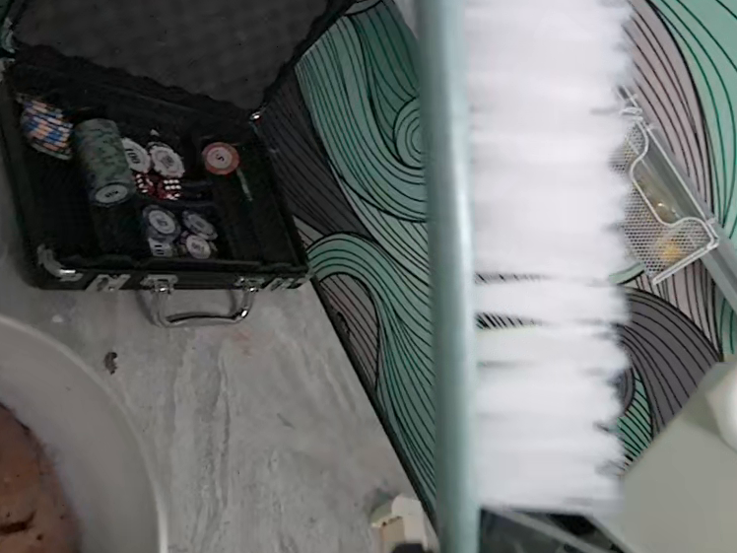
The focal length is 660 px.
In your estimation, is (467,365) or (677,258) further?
(677,258)

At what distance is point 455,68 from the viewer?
75mm

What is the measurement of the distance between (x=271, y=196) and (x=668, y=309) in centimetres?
46.8

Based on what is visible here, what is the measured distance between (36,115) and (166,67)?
0.153 metres

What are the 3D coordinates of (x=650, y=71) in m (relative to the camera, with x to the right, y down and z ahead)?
(0.309, -0.209, 0.671)

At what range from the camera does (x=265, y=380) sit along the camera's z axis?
0.695m

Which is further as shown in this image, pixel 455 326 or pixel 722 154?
pixel 722 154

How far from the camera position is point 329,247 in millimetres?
900

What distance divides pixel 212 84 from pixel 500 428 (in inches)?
29.41

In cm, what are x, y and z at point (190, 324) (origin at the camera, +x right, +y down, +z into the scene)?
(-16.1, 3.8, 65.8)

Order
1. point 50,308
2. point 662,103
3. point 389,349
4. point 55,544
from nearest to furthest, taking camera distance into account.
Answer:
point 55,544
point 50,308
point 662,103
point 389,349

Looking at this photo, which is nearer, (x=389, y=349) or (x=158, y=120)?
(x=158, y=120)

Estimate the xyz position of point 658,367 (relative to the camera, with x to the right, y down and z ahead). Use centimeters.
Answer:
(32.4, 9.3, 71.4)

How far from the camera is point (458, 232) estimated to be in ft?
0.259

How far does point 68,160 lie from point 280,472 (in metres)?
0.323

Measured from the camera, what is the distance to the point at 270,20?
2.427ft

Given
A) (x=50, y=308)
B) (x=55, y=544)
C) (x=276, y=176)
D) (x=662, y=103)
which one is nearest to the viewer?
(x=55, y=544)

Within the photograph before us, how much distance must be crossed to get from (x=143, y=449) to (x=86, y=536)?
5.8cm

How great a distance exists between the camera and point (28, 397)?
1.232ft

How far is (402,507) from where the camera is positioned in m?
0.714

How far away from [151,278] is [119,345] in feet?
0.185

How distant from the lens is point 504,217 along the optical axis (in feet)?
0.273

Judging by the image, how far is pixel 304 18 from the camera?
76.1 cm
